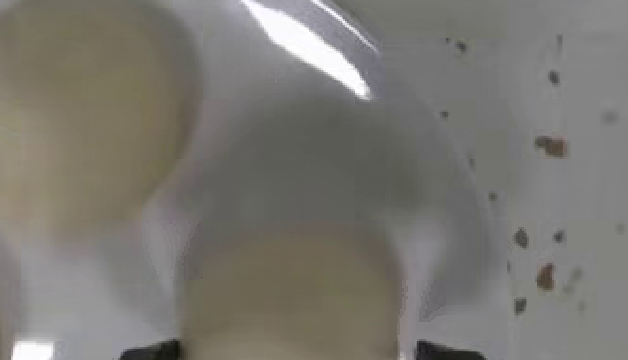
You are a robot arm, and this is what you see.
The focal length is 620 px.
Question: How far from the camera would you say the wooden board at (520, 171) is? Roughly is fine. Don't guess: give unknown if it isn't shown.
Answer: unknown

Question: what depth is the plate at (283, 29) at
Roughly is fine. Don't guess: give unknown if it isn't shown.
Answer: 0.24 m

